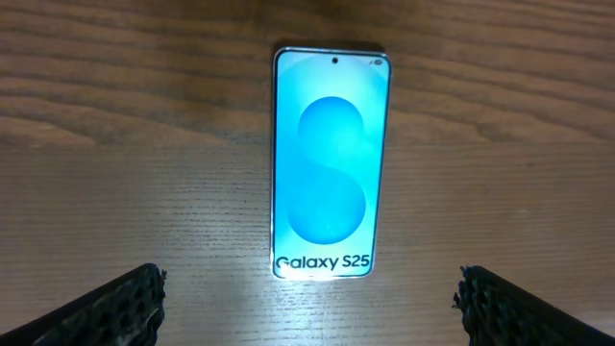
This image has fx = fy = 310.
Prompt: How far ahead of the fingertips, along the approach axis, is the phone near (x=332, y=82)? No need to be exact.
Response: 0.12 metres

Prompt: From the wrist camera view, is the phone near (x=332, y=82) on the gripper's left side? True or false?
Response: False

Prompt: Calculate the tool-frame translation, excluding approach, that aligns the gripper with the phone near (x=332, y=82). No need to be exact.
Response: 0.01 metres to the right and 0.04 metres up

